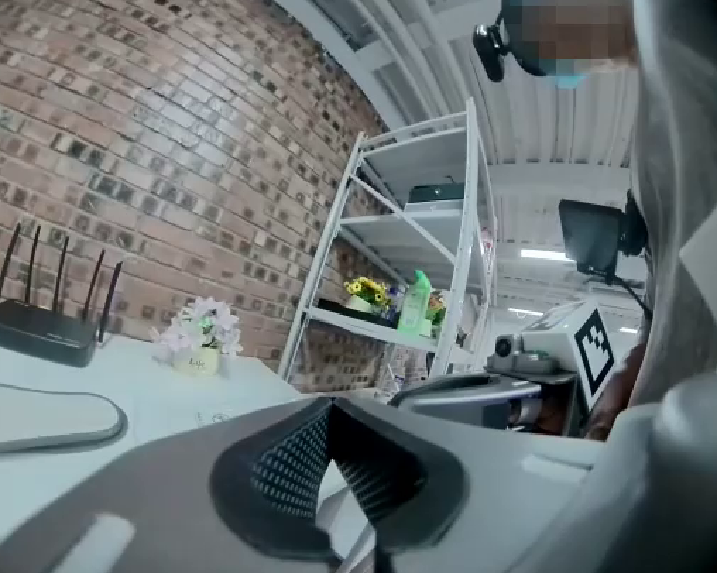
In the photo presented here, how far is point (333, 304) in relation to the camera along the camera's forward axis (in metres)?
0.852

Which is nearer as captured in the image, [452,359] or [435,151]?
[452,359]

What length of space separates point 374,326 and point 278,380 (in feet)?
1.182

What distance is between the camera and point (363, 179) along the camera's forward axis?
46.61 inches

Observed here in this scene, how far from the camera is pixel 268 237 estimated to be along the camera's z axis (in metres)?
0.758

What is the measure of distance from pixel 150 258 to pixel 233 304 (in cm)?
31.5

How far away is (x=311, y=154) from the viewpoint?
2.832 ft

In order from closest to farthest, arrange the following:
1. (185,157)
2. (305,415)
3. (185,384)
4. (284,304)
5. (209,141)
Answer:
(305,415), (185,384), (185,157), (209,141), (284,304)

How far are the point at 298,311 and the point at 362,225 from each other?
46.9 centimetres

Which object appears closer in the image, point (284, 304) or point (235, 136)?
point (235, 136)

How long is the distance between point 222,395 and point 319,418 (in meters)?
0.456

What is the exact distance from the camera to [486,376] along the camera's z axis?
17.0 centimetres

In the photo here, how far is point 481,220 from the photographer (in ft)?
4.114

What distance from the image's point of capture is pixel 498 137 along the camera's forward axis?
168.4cm

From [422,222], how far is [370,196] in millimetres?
600

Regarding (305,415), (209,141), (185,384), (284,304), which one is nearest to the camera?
(305,415)

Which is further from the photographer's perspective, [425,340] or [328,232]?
[328,232]

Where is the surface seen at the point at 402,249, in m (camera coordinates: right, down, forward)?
(0.225, -0.188, 1.066)

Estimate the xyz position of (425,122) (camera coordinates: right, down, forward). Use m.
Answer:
(0.323, -0.737, 0.822)

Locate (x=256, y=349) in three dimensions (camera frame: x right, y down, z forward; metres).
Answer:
(-0.401, 0.252, 0.760)

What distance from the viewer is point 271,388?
0.540 metres

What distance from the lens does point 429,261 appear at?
43.77 inches

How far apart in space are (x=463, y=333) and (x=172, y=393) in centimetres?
126.7
